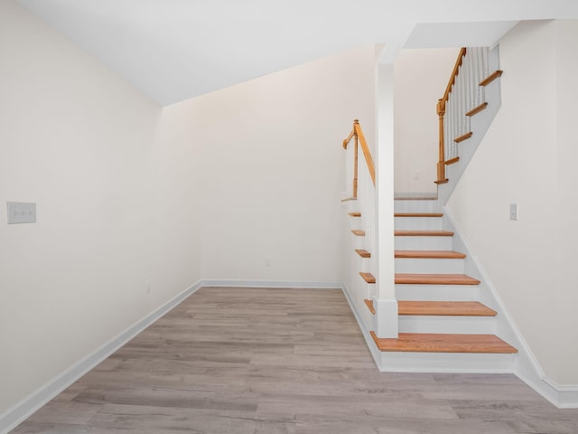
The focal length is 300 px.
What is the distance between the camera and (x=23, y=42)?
1594 millimetres

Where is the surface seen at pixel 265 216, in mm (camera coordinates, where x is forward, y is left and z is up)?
(4371, 336, 7)

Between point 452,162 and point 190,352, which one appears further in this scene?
point 452,162

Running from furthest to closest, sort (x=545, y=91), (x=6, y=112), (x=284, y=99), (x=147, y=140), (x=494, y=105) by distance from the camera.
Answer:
1. (x=284, y=99)
2. (x=147, y=140)
3. (x=494, y=105)
4. (x=545, y=91)
5. (x=6, y=112)

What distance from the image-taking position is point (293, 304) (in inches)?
140

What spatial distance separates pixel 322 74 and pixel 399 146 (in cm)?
152

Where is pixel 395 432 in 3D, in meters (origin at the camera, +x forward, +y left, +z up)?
(1.50, -0.53, -1.08)

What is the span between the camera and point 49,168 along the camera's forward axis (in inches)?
69.5

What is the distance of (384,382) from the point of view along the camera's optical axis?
193cm

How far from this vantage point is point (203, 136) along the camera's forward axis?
4414mm

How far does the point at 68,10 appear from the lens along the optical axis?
1572mm

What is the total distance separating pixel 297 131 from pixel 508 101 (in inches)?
105

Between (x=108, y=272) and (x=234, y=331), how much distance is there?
1.17 meters

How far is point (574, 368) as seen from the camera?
170cm

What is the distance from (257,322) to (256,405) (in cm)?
127

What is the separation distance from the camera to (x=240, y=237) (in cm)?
441

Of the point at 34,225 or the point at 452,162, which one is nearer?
the point at 34,225

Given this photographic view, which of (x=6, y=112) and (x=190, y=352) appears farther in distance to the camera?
(x=190, y=352)

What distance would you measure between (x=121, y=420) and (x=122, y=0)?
84.0 inches

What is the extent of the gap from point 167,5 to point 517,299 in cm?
276

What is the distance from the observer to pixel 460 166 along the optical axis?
9.56 ft

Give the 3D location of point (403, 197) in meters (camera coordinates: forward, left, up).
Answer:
(3.69, -1.41, 0.24)

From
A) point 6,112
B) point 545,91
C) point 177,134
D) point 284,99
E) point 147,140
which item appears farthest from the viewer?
point 284,99
